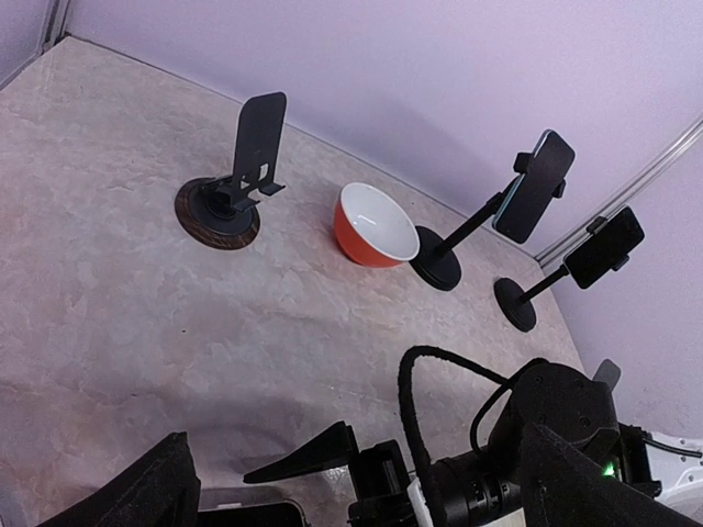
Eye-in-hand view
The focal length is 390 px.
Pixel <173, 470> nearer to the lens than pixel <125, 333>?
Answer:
Yes
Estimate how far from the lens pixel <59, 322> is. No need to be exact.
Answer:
0.22 m
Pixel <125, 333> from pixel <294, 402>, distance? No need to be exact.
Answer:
0.15 m
